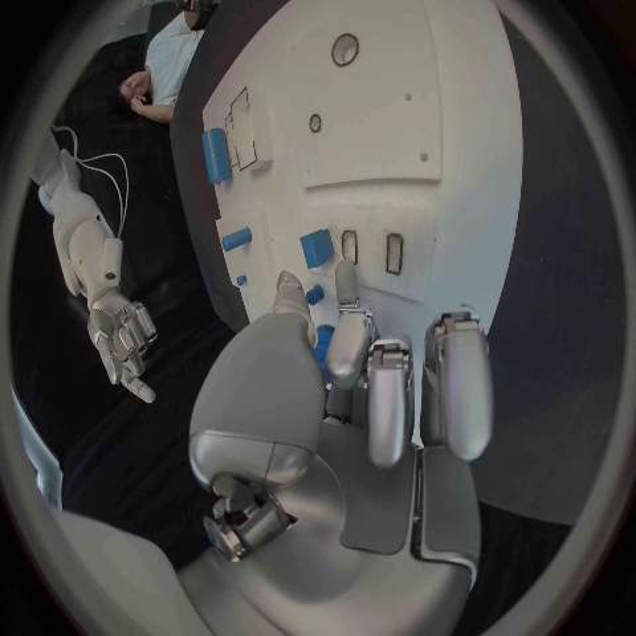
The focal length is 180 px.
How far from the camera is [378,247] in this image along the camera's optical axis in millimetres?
126

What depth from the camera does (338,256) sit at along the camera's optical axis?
153mm

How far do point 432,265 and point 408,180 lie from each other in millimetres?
50

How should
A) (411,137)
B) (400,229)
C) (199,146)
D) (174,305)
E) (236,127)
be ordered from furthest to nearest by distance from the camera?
(174,305) → (199,146) → (236,127) → (400,229) → (411,137)

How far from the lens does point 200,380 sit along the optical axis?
76.4cm

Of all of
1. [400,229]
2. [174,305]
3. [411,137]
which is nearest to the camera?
[411,137]

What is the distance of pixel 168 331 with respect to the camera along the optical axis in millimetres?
938

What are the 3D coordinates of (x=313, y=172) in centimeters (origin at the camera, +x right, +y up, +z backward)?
(-0.7, 9.7, -13.2)

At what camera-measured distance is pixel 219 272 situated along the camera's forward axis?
39.9 centimetres

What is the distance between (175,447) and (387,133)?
0.892 metres

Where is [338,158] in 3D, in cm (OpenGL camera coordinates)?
(1.3, 9.5, -11.4)

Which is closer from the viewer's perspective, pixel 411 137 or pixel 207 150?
pixel 411 137

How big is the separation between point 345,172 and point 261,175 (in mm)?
117

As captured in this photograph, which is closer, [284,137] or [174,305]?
[284,137]

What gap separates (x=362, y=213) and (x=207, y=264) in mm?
490

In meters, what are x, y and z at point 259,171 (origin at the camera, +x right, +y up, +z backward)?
(-0.074, 0.138, -0.178)

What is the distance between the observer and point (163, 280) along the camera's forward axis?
831 millimetres

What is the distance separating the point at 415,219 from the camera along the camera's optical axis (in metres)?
0.102

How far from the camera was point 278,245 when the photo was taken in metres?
0.209

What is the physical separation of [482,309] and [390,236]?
0.264 ft

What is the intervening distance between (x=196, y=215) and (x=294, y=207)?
387 millimetres

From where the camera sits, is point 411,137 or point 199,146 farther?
point 199,146

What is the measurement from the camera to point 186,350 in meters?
0.932
